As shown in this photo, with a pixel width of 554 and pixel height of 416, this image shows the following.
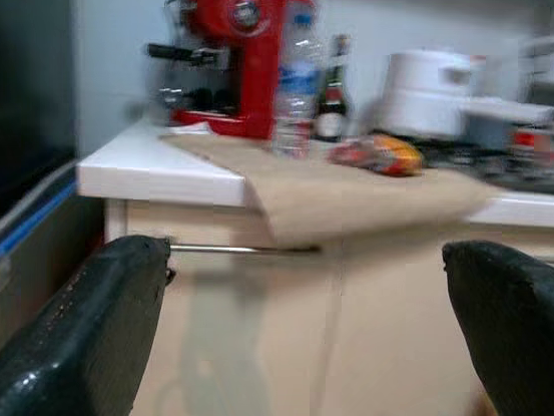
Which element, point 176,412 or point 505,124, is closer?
point 176,412

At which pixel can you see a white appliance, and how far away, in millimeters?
(433, 89), 877 millimeters

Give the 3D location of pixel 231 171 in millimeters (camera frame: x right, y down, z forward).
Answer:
(-58, -46, 519)

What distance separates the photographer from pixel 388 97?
92.4 cm

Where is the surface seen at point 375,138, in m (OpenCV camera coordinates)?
(0.167, -0.117, 0.686)

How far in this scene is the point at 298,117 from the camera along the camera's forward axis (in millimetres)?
668

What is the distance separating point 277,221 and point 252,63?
43.0 cm

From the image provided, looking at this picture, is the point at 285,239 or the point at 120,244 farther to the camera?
the point at 285,239

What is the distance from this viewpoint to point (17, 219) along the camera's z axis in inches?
18.34

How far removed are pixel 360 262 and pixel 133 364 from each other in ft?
1.720

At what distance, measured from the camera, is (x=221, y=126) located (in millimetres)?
820

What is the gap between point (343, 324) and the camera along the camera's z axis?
608 mm

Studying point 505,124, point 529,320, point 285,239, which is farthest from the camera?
point 505,124

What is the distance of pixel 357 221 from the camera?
0.519 metres

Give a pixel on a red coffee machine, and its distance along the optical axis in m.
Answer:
(241,54), 0.809 m

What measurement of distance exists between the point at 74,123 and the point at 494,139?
911 mm

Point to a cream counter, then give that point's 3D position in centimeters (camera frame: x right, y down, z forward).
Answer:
(206, 180), at (-8.6, -3.3, 49.6)

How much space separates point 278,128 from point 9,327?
47.9 cm

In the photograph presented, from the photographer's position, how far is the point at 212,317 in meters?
0.567

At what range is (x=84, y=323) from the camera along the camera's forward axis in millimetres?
61
